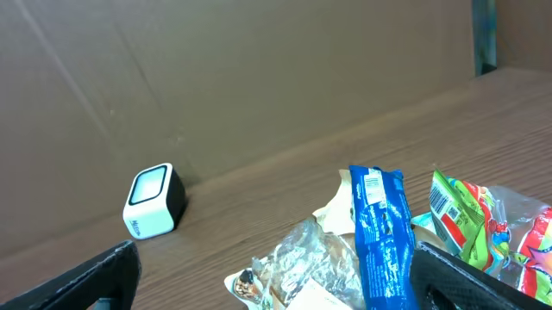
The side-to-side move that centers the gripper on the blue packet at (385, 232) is 9.7 centimetres to the right.
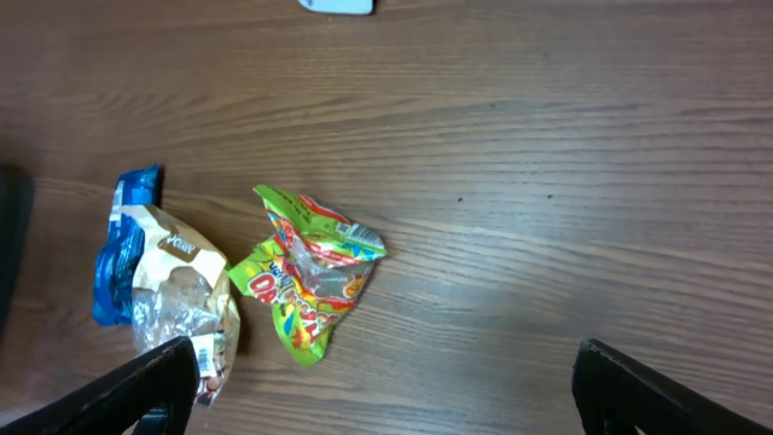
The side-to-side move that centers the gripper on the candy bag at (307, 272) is 6.8 centimetres to the left.
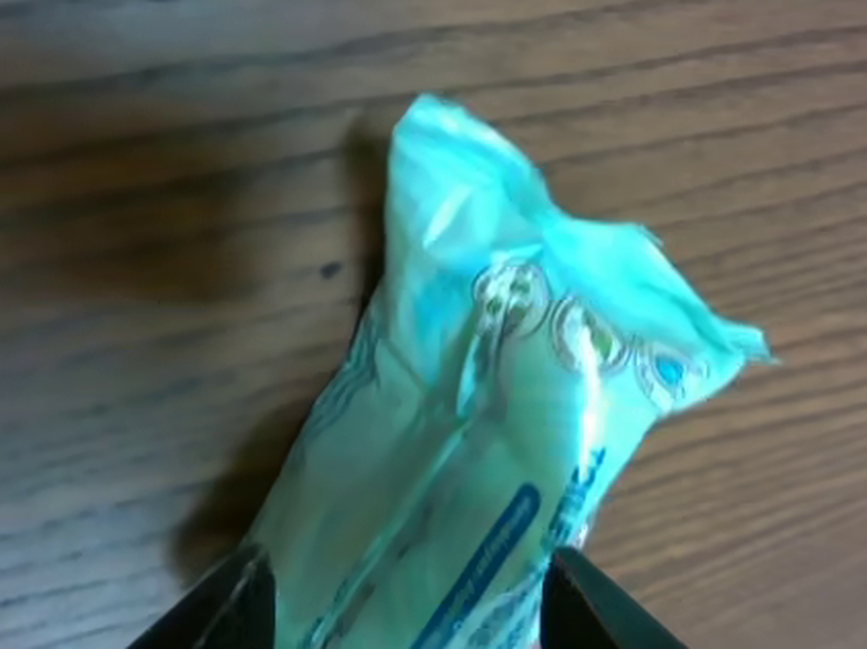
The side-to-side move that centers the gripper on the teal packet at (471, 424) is 1.1 centimetres to the right.
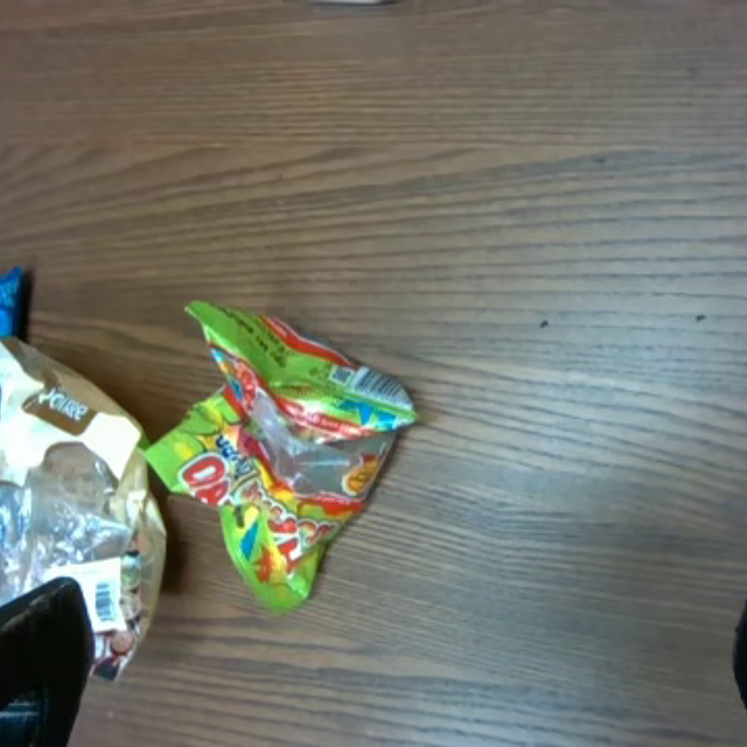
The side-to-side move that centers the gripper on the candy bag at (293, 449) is 6.0 centimetres to the left.
